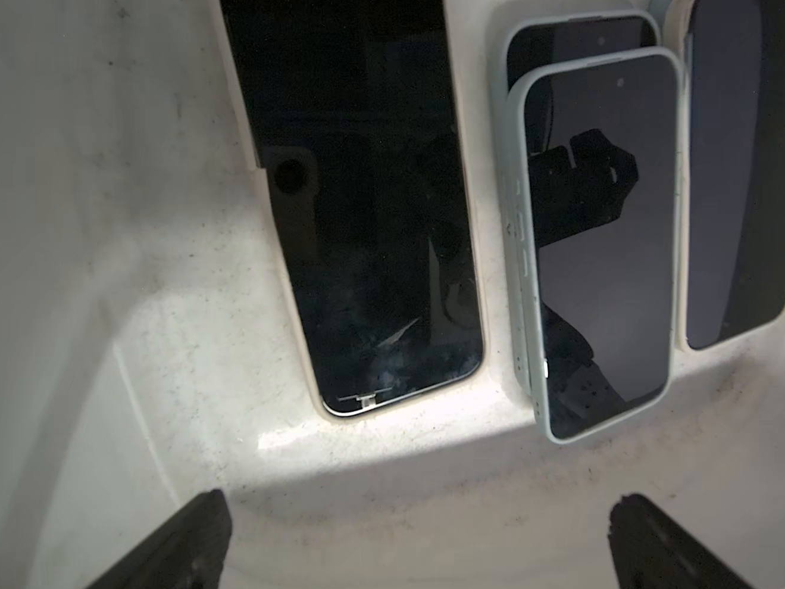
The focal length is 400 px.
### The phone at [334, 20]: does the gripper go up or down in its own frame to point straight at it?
up

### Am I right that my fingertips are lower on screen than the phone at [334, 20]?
yes

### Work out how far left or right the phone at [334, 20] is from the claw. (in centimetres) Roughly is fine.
left by 3 cm

